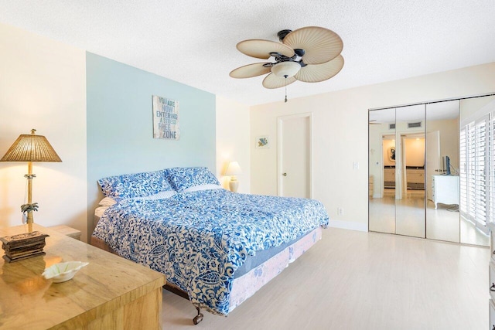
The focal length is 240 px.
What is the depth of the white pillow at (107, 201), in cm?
263.7
